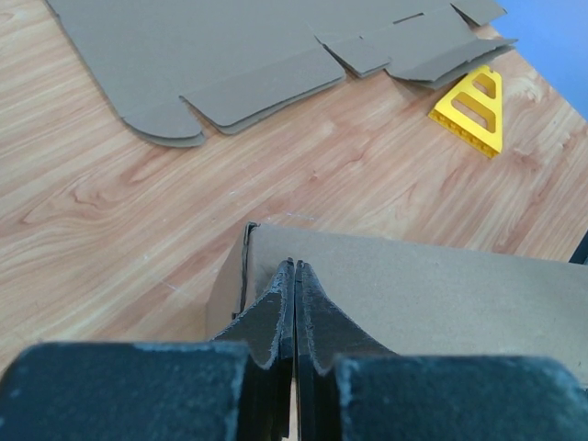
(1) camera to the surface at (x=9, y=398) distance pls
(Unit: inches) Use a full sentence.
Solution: The surface at (x=9, y=398) is at a depth of 1.2 in.
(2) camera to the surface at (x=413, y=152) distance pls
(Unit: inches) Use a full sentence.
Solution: The surface at (x=413, y=152) is at a depth of 17.5 in.
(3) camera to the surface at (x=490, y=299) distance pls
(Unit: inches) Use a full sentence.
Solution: The surface at (x=490, y=299) is at a depth of 7.2 in.
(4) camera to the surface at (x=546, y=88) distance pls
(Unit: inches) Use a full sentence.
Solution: The surface at (x=546, y=88) is at a depth of 22.1 in.
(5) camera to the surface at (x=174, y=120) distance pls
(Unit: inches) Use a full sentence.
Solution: The surface at (x=174, y=120) is at a depth of 14.2 in.
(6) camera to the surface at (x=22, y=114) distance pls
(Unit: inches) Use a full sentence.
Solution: The surface at (x=22, y=114) is at a depth of 13.2 in.
